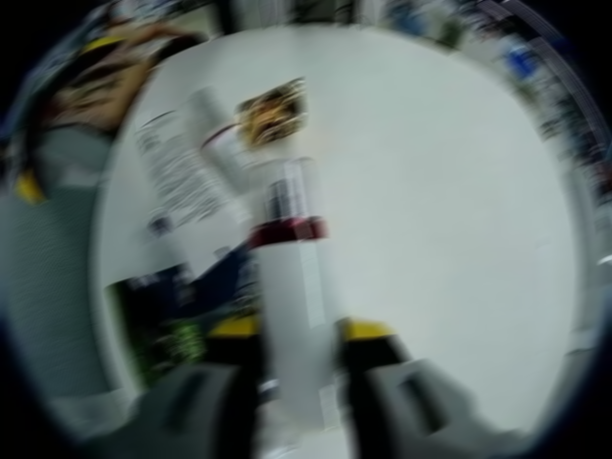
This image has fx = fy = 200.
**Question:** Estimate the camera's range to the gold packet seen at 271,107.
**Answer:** Approximately 14.2 cm.

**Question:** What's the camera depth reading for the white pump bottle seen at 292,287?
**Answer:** Approximately 8.8 cm.

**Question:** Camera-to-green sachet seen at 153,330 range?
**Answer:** Approximately 11.0 cm.

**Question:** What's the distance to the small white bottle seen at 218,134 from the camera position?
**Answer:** Approximately 12.3 cm.

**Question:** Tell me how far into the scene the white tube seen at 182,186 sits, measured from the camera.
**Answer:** Approximately 12.1 cm.

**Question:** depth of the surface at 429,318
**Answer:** Approximately 11.8 cm.

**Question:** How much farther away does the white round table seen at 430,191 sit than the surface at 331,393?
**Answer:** Approximately 6.7 cm.

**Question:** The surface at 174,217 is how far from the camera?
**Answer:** Approximately 11.7 cm.

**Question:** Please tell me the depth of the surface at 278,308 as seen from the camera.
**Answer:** Approximately 8.7 cm.

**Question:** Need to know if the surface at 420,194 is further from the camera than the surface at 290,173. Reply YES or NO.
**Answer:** YES.

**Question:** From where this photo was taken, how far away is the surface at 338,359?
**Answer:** Approximately 8.4 cm.

